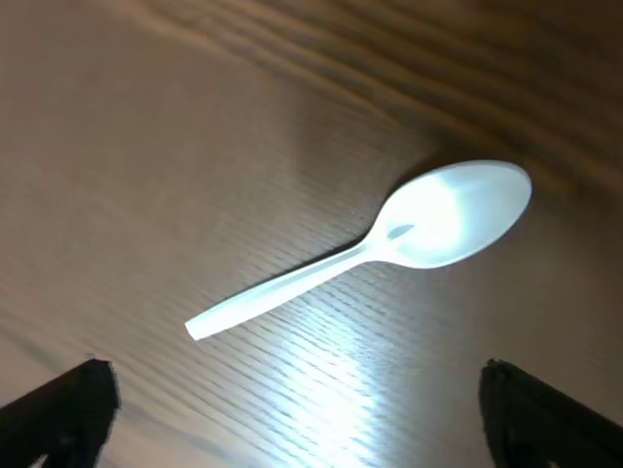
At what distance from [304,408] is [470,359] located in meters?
0.083

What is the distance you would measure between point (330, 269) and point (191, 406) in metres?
0.108

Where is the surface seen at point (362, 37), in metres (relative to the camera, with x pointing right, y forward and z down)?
(0.022, 0.181, -0.084)

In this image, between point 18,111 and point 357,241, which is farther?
point 18,111

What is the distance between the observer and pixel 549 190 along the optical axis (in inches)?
6.94

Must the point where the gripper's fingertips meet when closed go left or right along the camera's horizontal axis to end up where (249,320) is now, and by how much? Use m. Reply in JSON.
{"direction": "left", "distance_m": 0.026}

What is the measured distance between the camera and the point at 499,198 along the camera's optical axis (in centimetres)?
16.9

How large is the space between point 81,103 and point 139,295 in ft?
0.339

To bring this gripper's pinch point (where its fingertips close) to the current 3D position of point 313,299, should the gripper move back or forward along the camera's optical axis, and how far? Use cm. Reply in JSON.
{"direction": "forward", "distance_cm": 10.6}

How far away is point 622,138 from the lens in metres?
0.169

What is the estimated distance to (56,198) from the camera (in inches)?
8.66

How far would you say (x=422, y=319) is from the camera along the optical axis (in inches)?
7.59

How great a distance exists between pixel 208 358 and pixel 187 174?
0.094 meters

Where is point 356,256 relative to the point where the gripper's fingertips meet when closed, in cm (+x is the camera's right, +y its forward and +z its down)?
(2.5, 9.6, -2.4)

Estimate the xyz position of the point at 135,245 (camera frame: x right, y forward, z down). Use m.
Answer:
(-0.091, 0.215, 0.006)

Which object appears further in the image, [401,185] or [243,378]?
[243,378]

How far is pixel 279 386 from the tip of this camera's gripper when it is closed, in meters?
0.124

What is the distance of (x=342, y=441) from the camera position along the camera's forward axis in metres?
0.209

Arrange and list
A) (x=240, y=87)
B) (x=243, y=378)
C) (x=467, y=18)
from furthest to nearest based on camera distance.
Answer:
(x=243, y=378), (x=240, y=87), (x=467, y=18)

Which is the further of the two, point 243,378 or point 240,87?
point 243,378

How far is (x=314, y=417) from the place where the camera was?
0.688 ft

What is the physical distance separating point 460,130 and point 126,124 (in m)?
0.158

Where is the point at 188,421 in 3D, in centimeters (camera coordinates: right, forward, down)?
(-6.6, 22.4, 10.1)

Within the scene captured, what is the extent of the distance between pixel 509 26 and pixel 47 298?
0.264m

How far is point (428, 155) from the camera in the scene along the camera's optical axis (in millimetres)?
183

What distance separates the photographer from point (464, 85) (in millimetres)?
176

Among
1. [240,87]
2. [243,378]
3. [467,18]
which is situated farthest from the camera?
[243,378]
